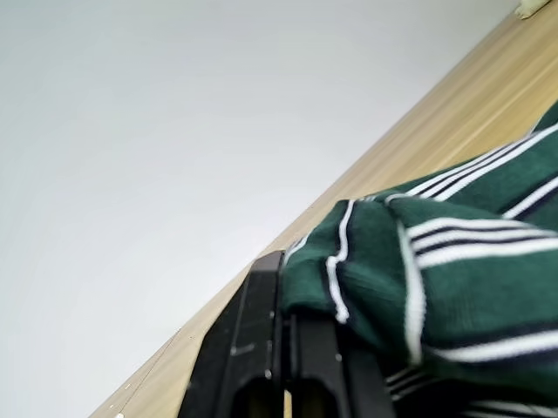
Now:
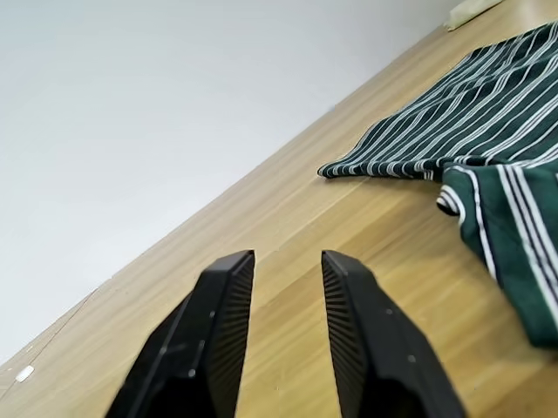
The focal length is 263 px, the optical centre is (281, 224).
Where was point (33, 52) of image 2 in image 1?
[122, 142]
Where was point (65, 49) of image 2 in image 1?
[146, 135]
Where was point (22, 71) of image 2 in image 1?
[115, 158]
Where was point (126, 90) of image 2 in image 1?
[196, 160]
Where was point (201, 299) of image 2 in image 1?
on the gripper
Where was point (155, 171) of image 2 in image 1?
[224, 227]
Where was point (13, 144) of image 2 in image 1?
[113, 218]
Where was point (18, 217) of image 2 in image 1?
[119, 276]
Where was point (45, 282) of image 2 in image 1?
[140, 330]
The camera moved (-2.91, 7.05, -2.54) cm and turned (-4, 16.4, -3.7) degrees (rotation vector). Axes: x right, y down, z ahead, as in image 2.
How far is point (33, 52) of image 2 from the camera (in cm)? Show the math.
Match in image 1: (122, 142)
Lens distortion: too large to triangulate
Depth by eye ≈ 47.3 cm
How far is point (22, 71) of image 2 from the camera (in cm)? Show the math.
Match in image 1: (115, 158)
Lens distortion: too large to triangulate
Depth by eye ≈ 47.8 cm
